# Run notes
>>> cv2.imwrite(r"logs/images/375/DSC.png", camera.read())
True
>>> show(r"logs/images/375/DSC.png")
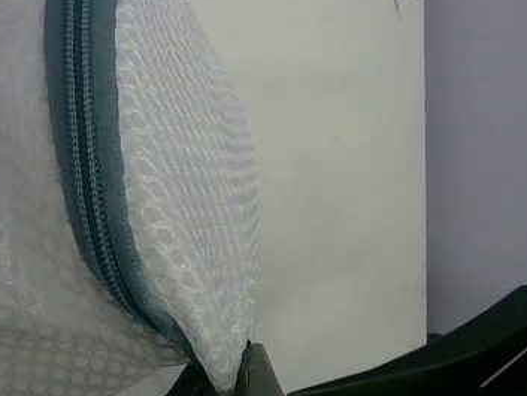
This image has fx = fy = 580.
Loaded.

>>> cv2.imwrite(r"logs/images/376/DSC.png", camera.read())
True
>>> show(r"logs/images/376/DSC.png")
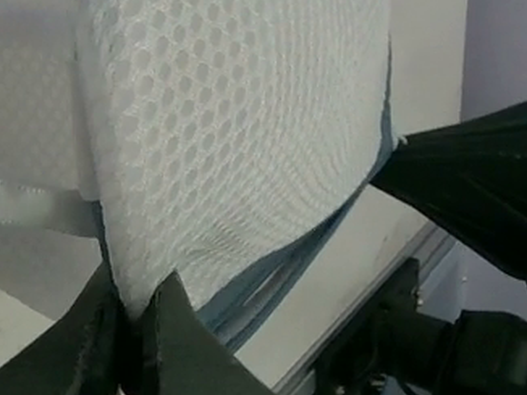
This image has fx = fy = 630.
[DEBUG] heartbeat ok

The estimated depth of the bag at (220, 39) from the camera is 12 centimeters.
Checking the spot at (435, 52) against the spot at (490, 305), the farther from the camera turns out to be the spot at (490, 305).
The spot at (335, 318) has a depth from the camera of 54 centimeters.
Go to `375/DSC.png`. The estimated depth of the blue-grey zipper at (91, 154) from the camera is 11 centimeters.
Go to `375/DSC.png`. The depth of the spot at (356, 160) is 55 centimeters.
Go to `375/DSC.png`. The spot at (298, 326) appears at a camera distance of 46 centimeters.
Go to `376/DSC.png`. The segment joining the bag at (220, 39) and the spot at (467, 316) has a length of 47 centimeters.
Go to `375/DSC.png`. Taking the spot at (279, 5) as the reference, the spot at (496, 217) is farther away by 31 centimeters.
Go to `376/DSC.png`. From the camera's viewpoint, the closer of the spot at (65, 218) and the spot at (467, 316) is the spot at (65, 218).
